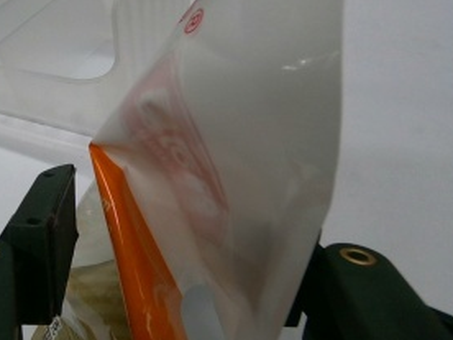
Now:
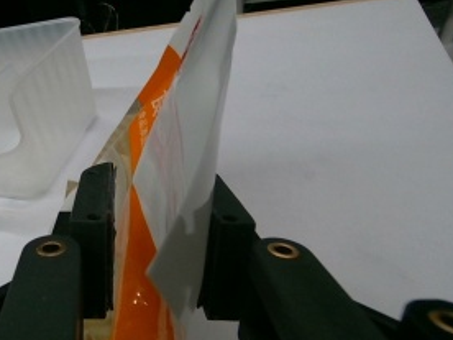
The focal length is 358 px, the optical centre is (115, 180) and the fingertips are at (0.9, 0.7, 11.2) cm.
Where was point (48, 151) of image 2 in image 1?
[139, 86]
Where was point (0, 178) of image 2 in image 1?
[76, 108]
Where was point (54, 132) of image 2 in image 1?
[150, 62]
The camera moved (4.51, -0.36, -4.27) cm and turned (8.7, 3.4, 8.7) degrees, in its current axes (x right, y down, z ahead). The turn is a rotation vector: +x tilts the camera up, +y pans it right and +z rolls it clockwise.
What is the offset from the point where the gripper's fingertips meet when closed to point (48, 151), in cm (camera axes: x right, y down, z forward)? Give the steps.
Match in image 1: (139, 86)
Lens distortion: small
With the camera's turn undone = (139, 86) rotated by (-8.7, -3.4, -8.7) degrees = (107, 141)
Parallax in x = 107 - 48 = 59 px
Pixels from centre = 107 - 115 = -8 px
Depth = (focal length · move right - pixels from centre · move ahead) / parallax = (358 · 4.51 - (-8) · (-4.27)) / 59 = (1614.58 - 34.16) / 59 = 1580.42 / 59 = 26.8 cm
Right of the camera = (x - centre x) · depth / focal length = (48 - 115) · 26.8 / 358 = -5.0 cm
Down from the camera = (y - centre y) · depth / focal length = (151 - 180) · 26.8 / 358 = -2.2 cm
Offset = (right, down, depth) - fingertips = (-5.0, -2.2, 26.8) - (0.9, 0.7, 11.2) = (-5.9, -2.9, 15.6) cm
Between the fingers? no
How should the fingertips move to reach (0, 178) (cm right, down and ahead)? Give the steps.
Match in image 1: (76, 108)
Lens distortion: small
With the camera's turn undone = (76, 108) rotated by (-8.7, -3.4, -8.7) degrees = (49, 171)
Parallax in x = 49 - 0 = 49 px
Pixels from centre = 49 - 115 = -66 px
Depth = (focal length · move right - pixels from centre · move ahead) / parallax = (358 · 4.51 - (-66) · (-4.27)) / 49 = (1614.58 - 281.82) / 49 = 1332.76 / 49 = 27.2 cm
Right of the camera = (x - centre x) · depth / focal length = (0 - 115) · 27.2 / 358 = -8.7 cm
Down from the camera = (y - centre y) · depth / focal length = (178 - 180) · 27.2 / 358 = -0.2 cm
Offset = (right, down, depth) - fingertips = (-8.7, -0.2, 27.2) - (0.9, 0.7, 11.2) = (-9.6, -0.9, 16.0) cm
Between the fingers? no
